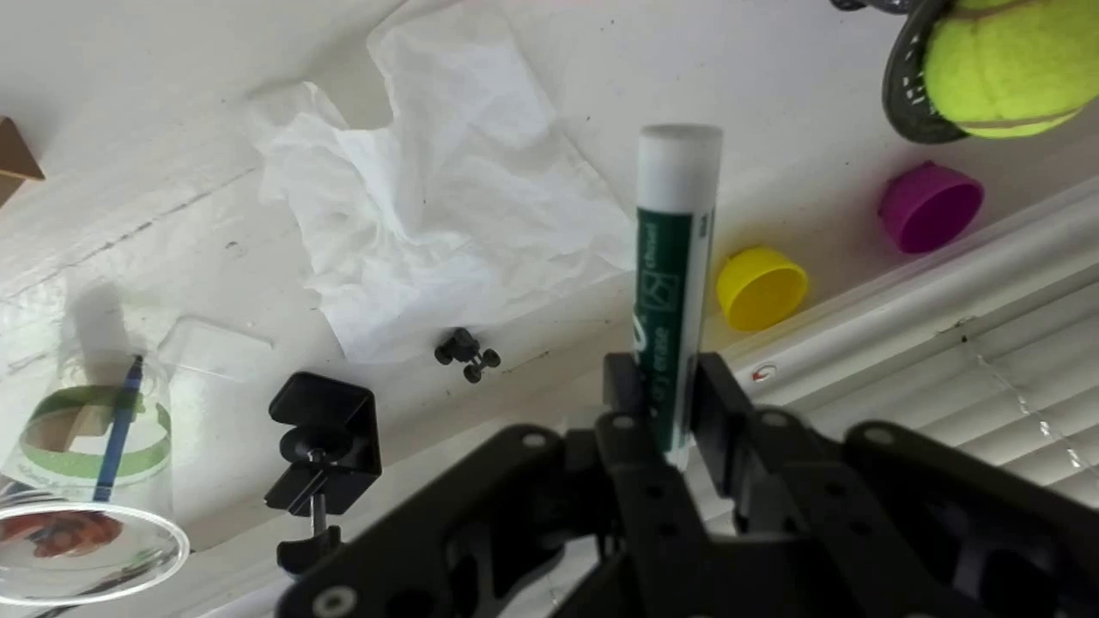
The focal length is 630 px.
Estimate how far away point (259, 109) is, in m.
0.279
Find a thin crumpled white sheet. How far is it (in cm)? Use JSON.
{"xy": [473, 194], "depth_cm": 33.9}
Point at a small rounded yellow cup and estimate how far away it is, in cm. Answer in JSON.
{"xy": [763, 289], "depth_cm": 43.6}
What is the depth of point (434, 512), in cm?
9.9
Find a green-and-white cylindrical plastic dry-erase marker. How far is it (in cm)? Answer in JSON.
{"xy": [677, 222], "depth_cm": 13.6}
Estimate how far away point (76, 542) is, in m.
0.347
